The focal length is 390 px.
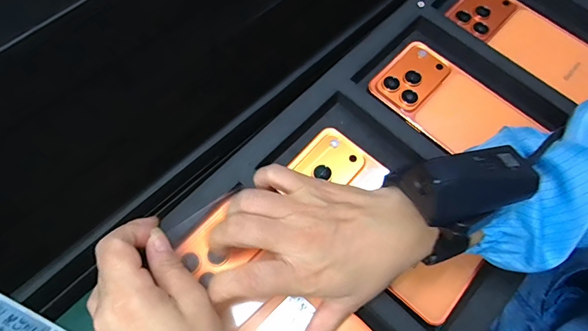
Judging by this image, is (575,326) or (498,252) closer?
(498,252)

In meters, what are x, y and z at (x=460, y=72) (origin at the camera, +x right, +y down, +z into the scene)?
(0.151, -0.085, 0.350)

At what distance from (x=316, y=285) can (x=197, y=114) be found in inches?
7.27

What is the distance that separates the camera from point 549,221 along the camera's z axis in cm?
23.2

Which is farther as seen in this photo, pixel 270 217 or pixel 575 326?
pixel 575 326

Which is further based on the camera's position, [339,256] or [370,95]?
[370,95]

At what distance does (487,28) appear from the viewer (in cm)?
36.9

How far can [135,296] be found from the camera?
0.706 ft

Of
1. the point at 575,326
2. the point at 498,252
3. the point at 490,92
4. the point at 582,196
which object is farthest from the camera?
the point at 490,92

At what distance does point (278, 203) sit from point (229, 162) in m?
0.086

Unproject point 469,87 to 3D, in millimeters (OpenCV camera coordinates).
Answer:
(159, -71, 349)

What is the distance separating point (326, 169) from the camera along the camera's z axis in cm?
31.8

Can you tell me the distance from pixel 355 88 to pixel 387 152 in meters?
0.062

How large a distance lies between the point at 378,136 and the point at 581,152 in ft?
0.497

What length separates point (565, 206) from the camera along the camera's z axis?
225mm

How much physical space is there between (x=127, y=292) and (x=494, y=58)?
346 millimetres

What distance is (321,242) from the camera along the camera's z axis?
241 millimetres

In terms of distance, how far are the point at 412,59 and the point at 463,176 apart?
19.1cm

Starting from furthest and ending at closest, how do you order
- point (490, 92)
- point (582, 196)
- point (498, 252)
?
point (490, 92) > point (498, 252) > point (582, 196)

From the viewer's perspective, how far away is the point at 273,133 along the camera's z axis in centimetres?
32.0

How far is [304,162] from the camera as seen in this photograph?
32.3 cm

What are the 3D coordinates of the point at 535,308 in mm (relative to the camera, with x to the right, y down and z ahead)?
(256, 152, 409)

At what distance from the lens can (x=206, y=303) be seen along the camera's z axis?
23.8 cm
